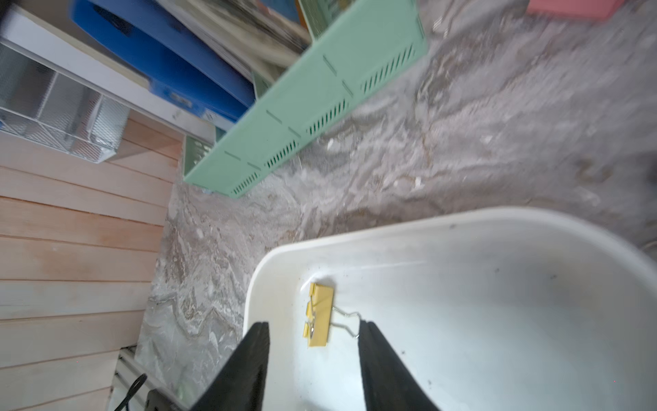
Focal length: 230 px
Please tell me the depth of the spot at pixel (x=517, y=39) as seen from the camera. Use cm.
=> 18.8 cm.
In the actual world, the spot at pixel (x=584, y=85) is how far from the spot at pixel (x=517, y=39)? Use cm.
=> 6.2 cm.
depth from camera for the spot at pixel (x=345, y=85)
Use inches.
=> 9.8 in.
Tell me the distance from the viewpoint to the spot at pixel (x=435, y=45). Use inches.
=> 9.1 in.
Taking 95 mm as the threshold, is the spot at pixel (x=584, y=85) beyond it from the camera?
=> Yes.
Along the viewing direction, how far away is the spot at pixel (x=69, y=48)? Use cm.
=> 24.1 cm.
